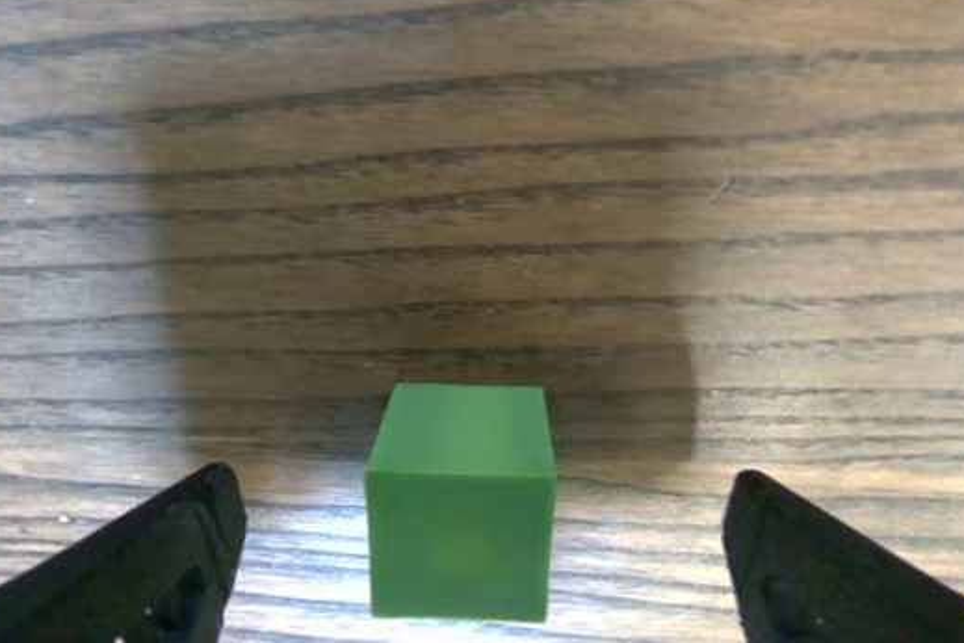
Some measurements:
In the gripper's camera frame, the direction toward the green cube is up.
